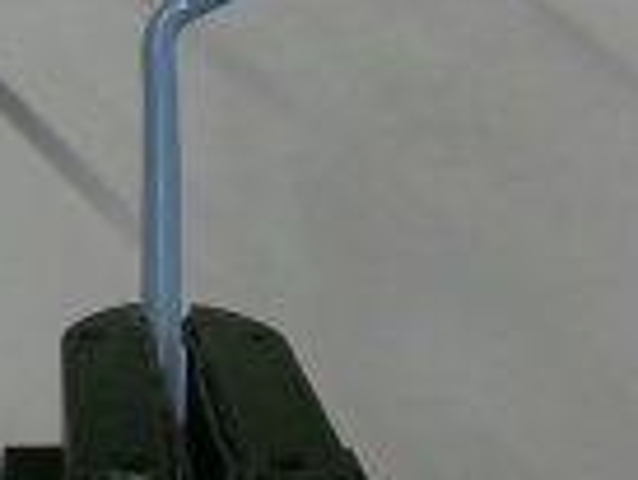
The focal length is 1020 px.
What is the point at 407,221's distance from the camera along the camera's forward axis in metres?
0.176

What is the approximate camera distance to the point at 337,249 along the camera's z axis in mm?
170

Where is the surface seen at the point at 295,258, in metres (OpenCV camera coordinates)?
(-0.004, 0.003, 0.168)

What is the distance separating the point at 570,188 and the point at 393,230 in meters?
0.033

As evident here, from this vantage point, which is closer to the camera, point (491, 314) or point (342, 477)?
point (342, 477)

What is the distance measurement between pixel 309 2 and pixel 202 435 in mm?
124

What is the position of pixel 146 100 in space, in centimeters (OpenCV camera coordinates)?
(-2.9, -2.4, 17.4)

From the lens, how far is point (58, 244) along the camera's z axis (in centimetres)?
15.9

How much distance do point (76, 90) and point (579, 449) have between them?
9.9cm

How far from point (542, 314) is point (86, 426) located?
4.26 inches

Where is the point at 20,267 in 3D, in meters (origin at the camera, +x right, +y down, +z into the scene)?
(-0.047, 0.004, 0.155)

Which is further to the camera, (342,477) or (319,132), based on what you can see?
(319,132)

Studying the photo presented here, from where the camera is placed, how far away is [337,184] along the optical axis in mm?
177

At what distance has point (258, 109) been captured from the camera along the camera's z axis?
18.0cm

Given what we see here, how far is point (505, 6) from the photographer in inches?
8.03

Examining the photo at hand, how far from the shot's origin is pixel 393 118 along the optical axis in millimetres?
186

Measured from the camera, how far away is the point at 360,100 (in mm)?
186

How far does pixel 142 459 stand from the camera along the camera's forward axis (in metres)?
0.075

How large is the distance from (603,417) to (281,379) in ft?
0.301

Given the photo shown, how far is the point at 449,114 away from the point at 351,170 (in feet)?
0.072
